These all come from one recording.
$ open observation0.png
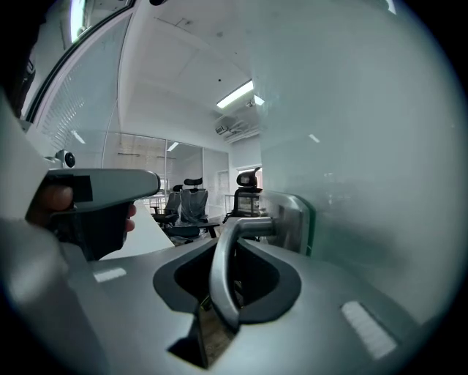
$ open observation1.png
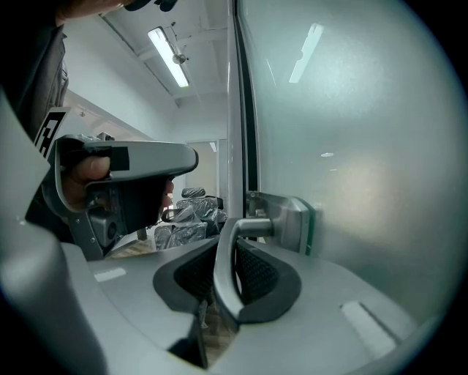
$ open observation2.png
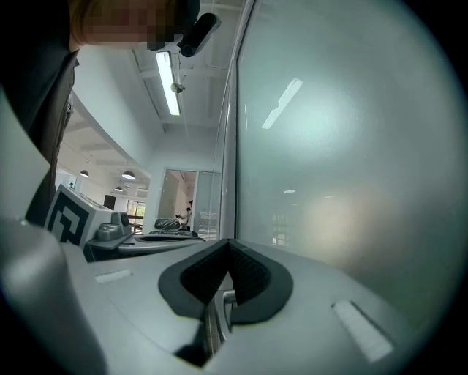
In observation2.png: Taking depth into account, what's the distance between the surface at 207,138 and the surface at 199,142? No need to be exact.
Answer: 0.3 m
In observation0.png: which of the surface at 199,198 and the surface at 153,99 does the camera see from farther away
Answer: The surface at 153,99
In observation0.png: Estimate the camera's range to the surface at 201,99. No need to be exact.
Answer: 2.9 m
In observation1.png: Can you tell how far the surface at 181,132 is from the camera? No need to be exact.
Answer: 3.3 m
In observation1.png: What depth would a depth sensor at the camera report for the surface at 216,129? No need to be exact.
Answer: 3.2 m
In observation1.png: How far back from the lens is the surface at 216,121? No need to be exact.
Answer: 3.2 m
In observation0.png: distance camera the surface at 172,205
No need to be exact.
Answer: 2.5 m
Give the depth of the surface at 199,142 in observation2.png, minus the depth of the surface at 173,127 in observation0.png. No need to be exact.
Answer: 0.5 m
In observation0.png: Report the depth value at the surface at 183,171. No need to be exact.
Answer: 3.2 m
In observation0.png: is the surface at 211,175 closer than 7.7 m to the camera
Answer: Yes
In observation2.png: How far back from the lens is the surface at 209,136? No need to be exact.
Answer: 3.5 m
